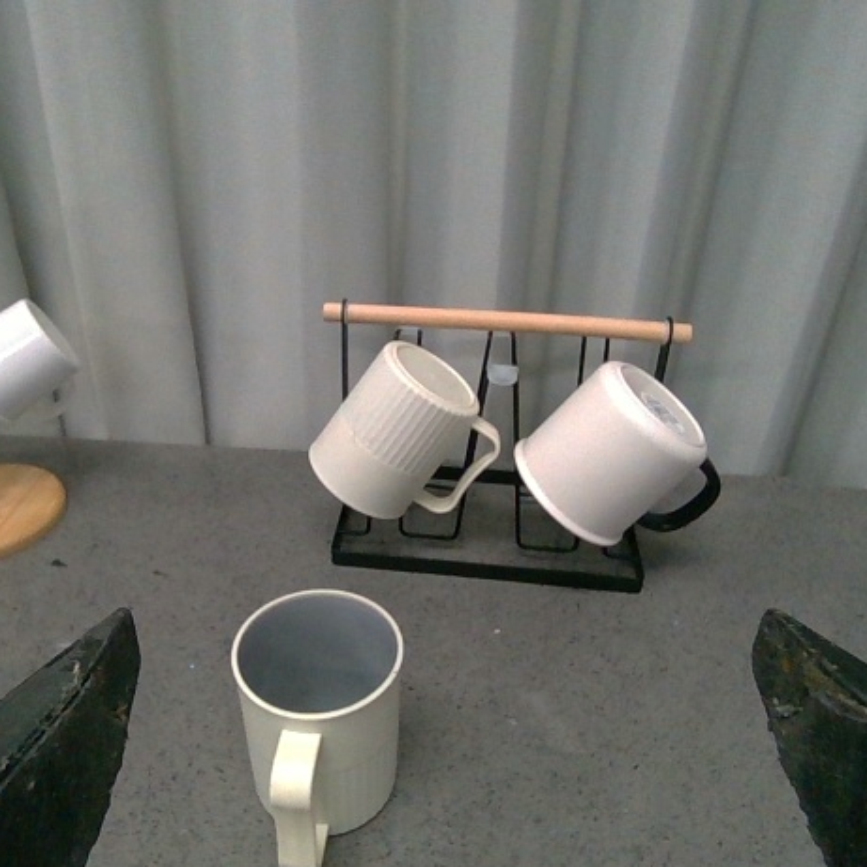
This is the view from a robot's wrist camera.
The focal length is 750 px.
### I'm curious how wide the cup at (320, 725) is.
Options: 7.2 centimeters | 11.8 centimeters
7.2 centimeters

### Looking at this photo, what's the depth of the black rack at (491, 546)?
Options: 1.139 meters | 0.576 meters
0.576 meters

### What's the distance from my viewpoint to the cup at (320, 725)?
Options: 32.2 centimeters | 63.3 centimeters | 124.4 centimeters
32.2 centimeters

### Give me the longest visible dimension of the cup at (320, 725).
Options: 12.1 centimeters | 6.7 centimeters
12.1 centimeters

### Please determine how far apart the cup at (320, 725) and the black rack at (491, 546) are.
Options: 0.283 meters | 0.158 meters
0.283 meters

